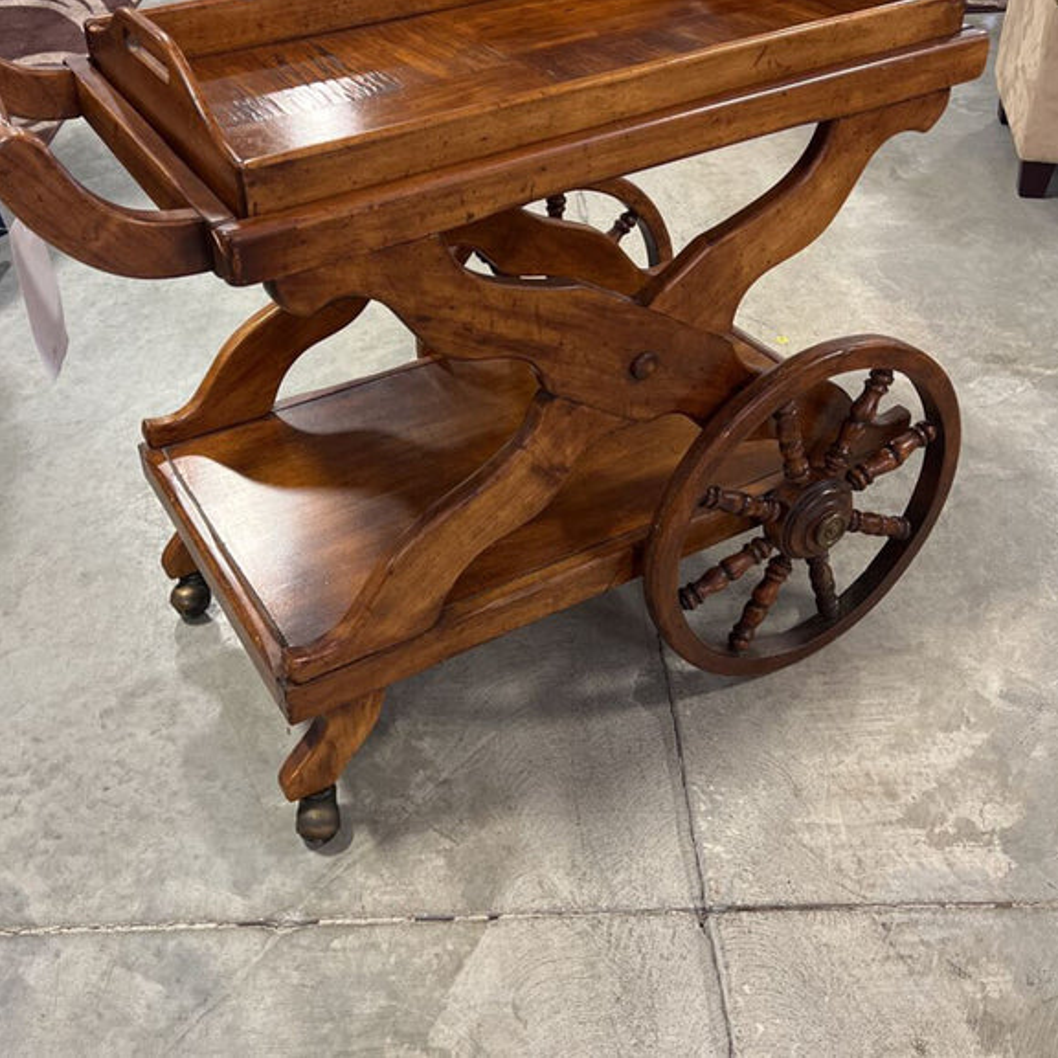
- lens-to-white paper tag at x=39, y=292 distance: 1.5 m
- estimated depth of the removable wooden tray at x=500, y=48: 1.7 m
- depth reading for the lower wooden shelf at x=379, y=482: 1.9 m
